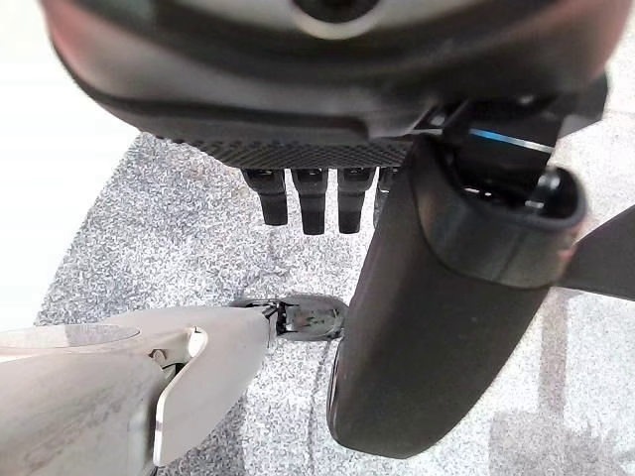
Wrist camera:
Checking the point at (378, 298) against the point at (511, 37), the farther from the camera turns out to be the point at (378, 298).
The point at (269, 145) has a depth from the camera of 0.077 m.
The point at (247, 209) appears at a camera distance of 0.506 m.
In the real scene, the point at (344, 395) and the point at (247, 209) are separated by 0.461 m, point to point.
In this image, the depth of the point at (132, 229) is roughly 0.484 m.
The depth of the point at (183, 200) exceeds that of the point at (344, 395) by 0.418 m.
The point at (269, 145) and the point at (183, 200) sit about 0.486 m from each other.
